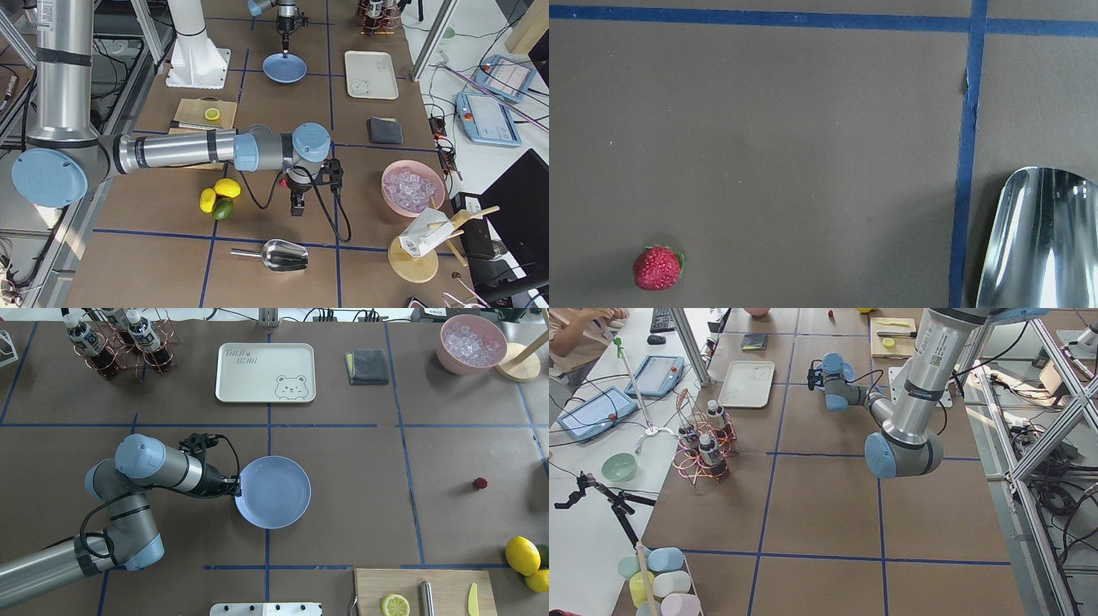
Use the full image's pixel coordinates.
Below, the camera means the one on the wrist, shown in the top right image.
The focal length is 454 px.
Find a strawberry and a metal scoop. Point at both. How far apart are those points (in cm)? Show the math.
Strawberry: at (660, 269), depth ≈ 31.7 cm
Metal scoop: at (1044, 281), depth ≈ 29.3 cm
Gap in the image plane ≈ 25.5 cm
Depth gap = 31.7 − 29.3 = 2.4 cm
Distance = √(gap in the image plane² + depth gap²) = √(25.5² + 2.4²) = 25.6 cm
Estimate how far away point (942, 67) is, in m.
0.31
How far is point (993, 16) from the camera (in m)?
0.30
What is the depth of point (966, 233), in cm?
31.5
